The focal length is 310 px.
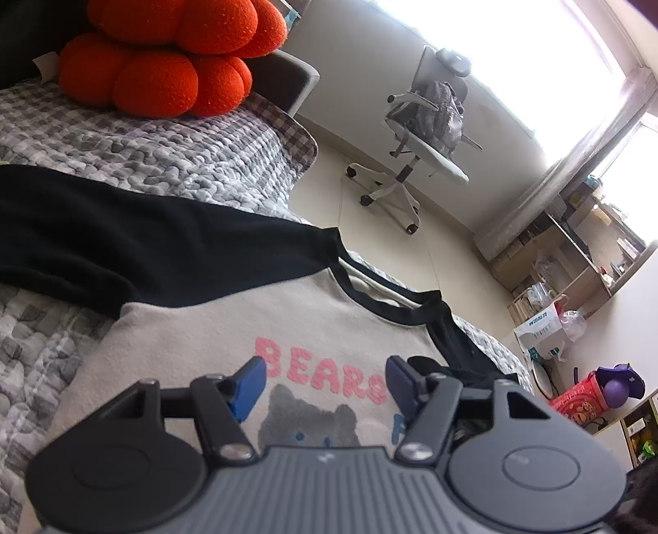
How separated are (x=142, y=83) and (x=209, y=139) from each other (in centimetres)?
13.1

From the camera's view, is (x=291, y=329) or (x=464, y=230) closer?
(x=291, y=329)

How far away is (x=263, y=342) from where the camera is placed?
0.188 metres

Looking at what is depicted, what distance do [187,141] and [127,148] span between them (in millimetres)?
95

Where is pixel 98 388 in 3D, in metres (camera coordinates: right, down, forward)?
(-0.103, 0.052, 0.102)

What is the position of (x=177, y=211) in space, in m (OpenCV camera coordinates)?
(-0.122, -0.047, 0.227)

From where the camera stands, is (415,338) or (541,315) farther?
(541,315)

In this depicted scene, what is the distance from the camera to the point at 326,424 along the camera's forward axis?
0.174 metres

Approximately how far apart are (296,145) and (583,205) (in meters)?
2.520

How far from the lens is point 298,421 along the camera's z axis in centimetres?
16.4

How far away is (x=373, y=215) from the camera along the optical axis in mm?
1551

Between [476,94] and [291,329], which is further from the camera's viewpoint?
[476,94]

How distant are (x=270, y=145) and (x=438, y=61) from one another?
148.8cm

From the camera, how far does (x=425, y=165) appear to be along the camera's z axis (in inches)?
80.56

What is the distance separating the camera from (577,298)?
1.527m

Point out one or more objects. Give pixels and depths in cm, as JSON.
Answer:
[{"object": "shirt", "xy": [213, 329], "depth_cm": 17.0}, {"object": "grey bear", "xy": [308, 420], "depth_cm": 17.0}, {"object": "chair", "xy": [416, 139], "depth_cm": 138.4}, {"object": "quilt", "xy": [156, 152], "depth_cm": 28.0}, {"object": "cushion", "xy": [164, 53], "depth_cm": 30.1}]

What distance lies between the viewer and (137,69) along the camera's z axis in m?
0.281

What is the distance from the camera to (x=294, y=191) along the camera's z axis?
4.202ft
